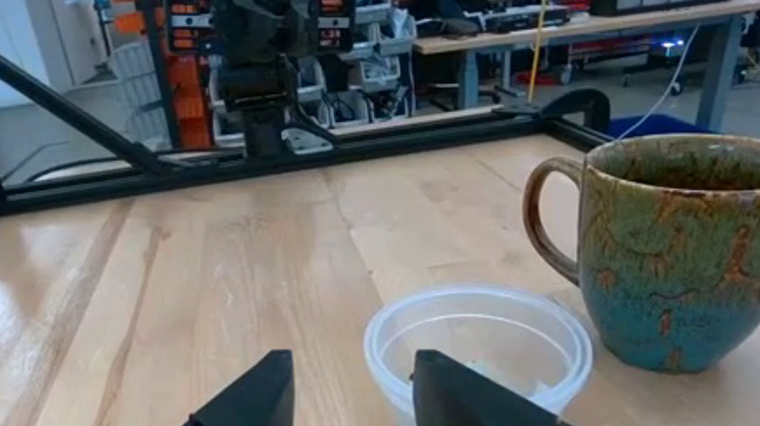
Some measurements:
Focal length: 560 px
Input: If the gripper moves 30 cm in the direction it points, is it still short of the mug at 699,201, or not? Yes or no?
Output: No.
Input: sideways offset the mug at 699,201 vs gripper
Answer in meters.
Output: right: 0.165
